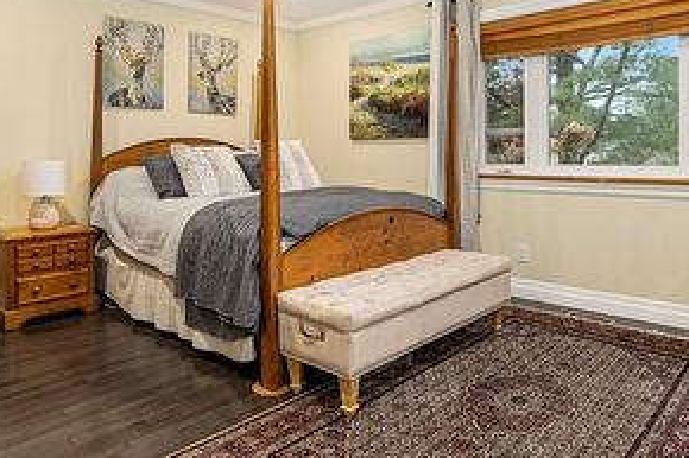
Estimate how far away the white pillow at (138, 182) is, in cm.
387.7
